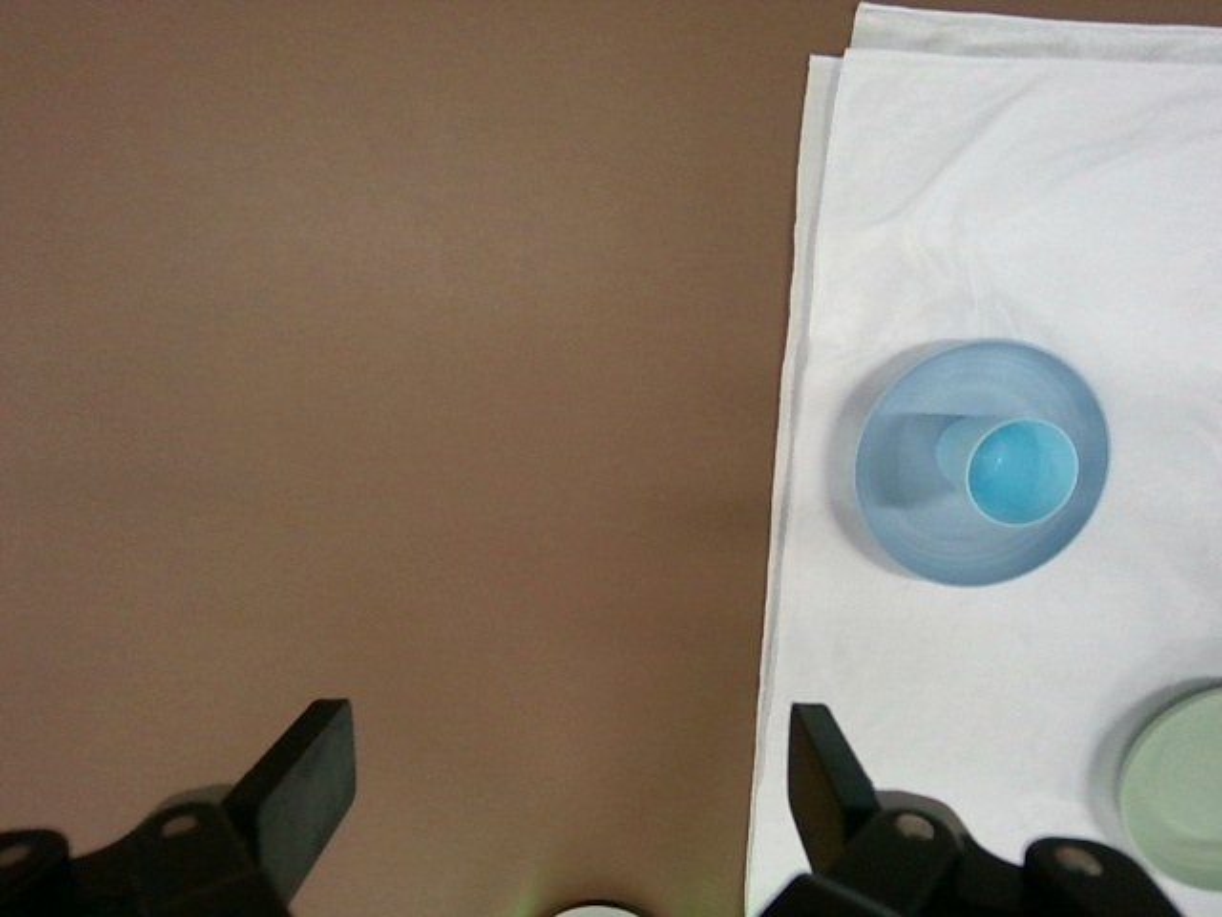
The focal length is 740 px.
If the robot shifts sideways to the camera's left, does it go toward or away from the blue plate at column 923, row 524?
=> Away from.
If only the right half of the picture were blacked out, would the blue plate at column 923, row 524 be mostly blacked out too?
=> Yes.
